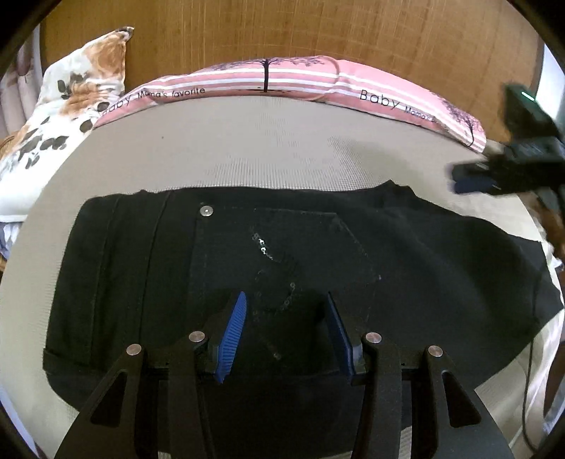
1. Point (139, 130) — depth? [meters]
about 0.286m
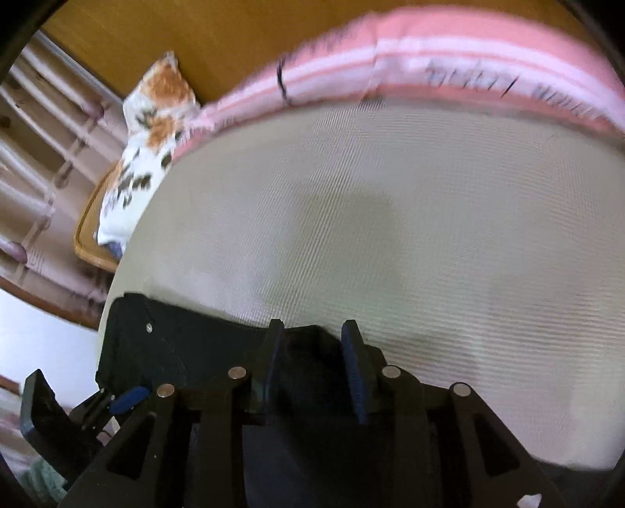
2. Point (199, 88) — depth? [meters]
about 0.492m
